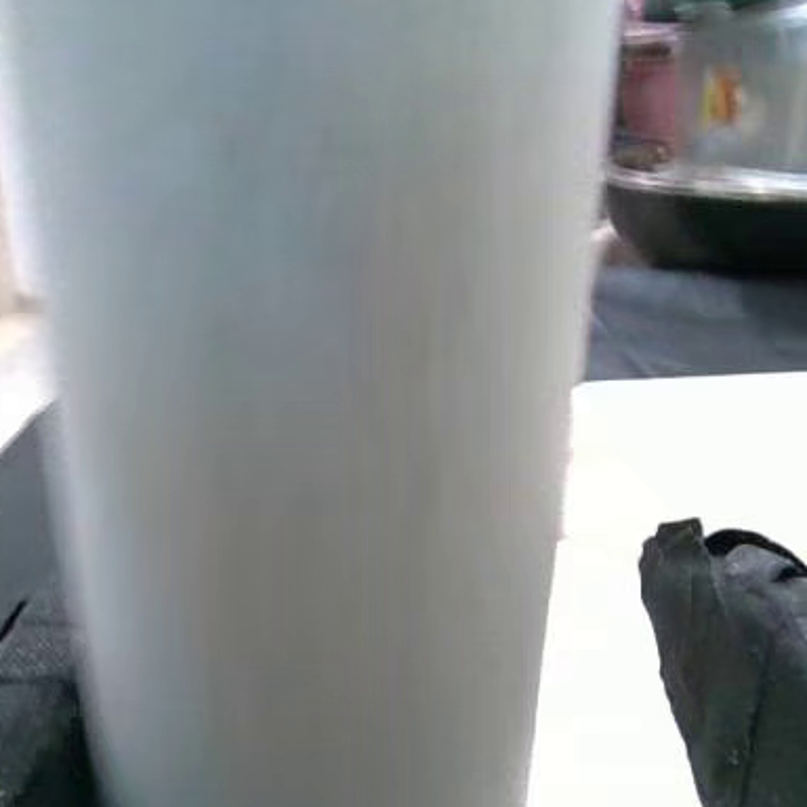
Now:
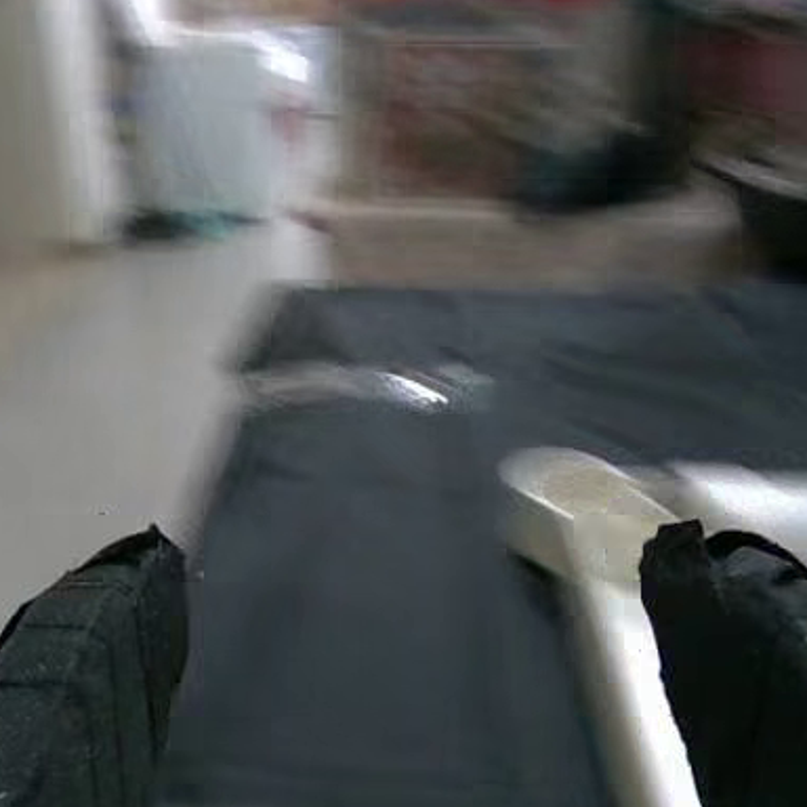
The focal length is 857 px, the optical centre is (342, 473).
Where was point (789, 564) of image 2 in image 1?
on the gripper
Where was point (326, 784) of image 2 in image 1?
hidden
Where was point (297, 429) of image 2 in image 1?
hidden
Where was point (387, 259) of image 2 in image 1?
hidden
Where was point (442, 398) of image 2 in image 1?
hidden
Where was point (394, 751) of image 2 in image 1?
hidden
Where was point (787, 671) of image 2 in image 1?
on the gripper
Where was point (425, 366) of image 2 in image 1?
hidden
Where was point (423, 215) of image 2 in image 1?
hidden
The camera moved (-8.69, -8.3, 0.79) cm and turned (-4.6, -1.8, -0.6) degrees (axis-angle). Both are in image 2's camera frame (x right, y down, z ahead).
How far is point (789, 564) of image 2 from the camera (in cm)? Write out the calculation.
Same point in image 1: it moves with the camera, so can't triangulate
Estimated depth ~ 8.6 cm
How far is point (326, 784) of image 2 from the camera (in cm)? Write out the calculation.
Same point in image 1: hidden, so can't triangulate
Estimated depth ~ 30.8 cm
